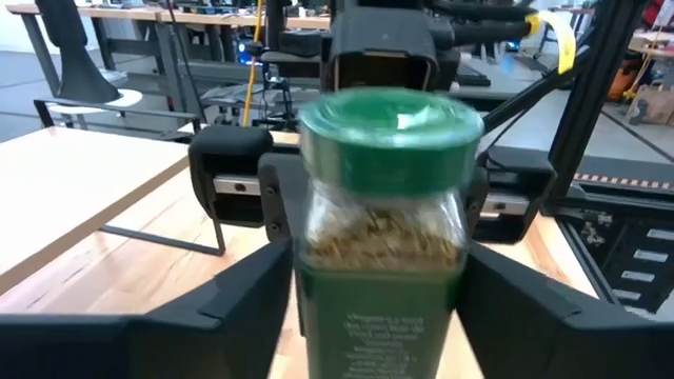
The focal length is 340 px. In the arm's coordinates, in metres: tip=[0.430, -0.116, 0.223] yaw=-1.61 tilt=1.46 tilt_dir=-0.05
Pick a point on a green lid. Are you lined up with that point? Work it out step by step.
Green lid: pixel (392, 137)
Where the gripper would land if it went straight down: (371, 252)
Error right in the image ~ -0.002 m
Error up in the image ~ -0.026 m (as if seen from straight overhead; perspective puts the point's pixel above the landing spot)
Image right, in the arm's axes = (cos(yaw), sin(yaw)) = (cos(-1.61), sin(-1.61)) = (-0.039, -0.999)
Image up, in the arm's axes = (-sin(yaw), cos(yaw)) = (0.999, -0.039)
Move = error right * image right + error up * image up = -0.002 * (-0.039, -0.999) + (-0.026) * (0.999, -0.039) = (-0.026, 0.003) m
New position = tip + move = (0.430, -0.116) + (-0.026, 0.003) = (0.404, -0.113) m
Length of the move = sqrt((-0.026)**2 + 0.003**2) = 0.026 m
Lined up (within 0.02 m)? 0.026 >= 0.02, so no
